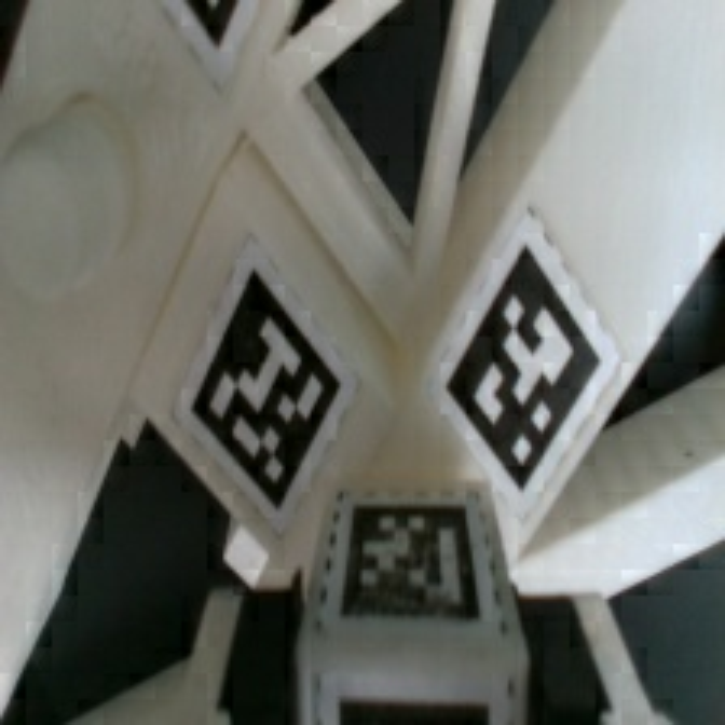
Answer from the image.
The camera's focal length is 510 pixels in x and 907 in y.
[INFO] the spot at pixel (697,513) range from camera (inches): 7
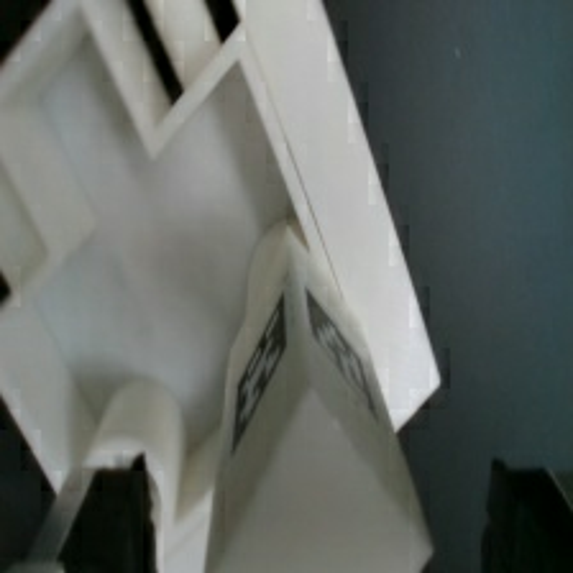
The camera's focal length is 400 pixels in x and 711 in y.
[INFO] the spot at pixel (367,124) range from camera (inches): 6
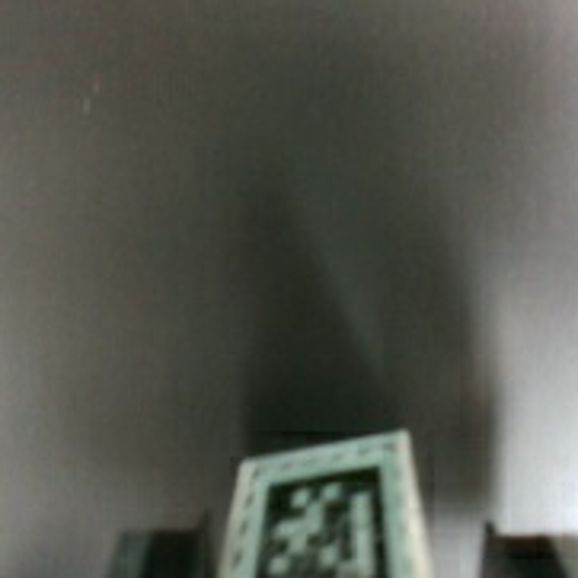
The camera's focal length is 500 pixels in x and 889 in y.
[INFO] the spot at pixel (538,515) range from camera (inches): 4
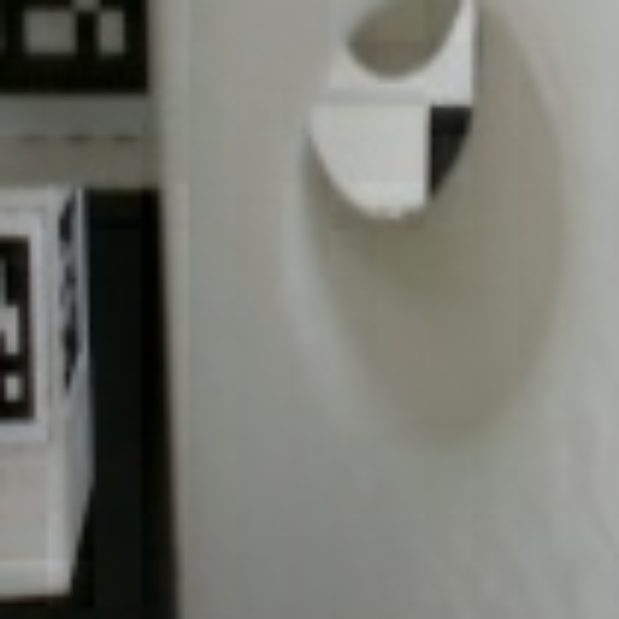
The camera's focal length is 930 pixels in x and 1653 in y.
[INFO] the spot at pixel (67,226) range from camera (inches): 8
